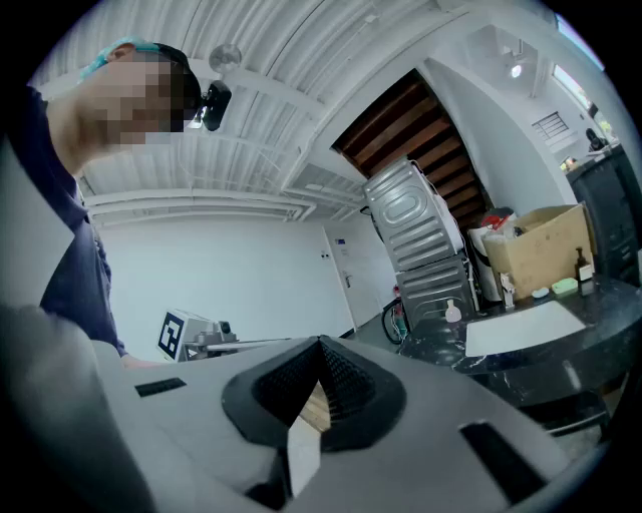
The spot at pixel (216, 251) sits 1.67 m from the camera.
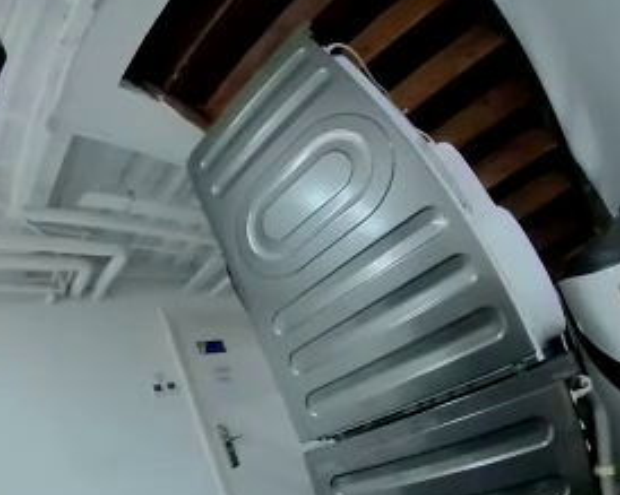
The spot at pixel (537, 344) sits 0.48 m from the camera.
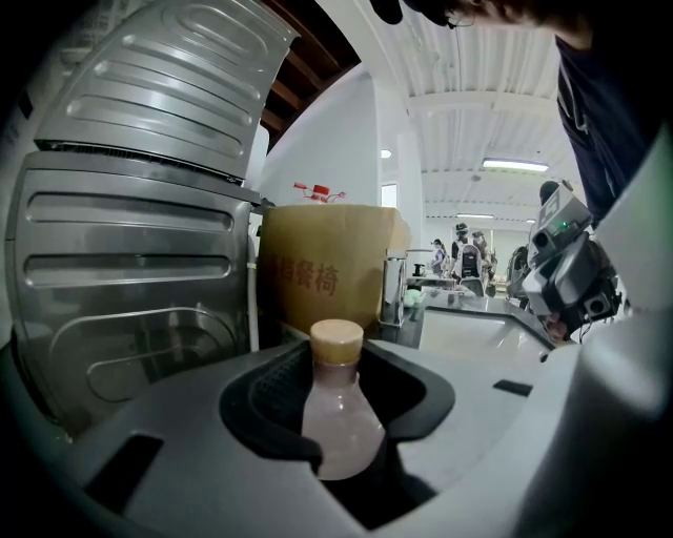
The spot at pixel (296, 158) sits 1.32 m from the camera.
